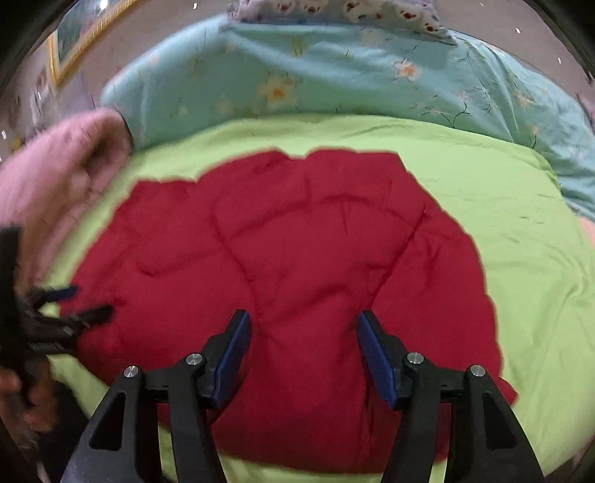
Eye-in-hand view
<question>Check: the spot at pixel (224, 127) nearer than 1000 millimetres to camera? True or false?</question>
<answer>True.</answer>
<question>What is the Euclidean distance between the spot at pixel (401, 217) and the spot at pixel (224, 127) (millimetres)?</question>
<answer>544 millimetres.</answer>
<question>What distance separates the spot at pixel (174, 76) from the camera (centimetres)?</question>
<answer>41.0 centimetres.</answer>
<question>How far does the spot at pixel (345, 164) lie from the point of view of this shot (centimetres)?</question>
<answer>21.3 centimetres.</answer>
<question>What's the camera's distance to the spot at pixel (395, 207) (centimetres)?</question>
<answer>16.7 centimetres.</answer>
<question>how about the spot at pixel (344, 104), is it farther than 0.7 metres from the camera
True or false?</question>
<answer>False.</answer>
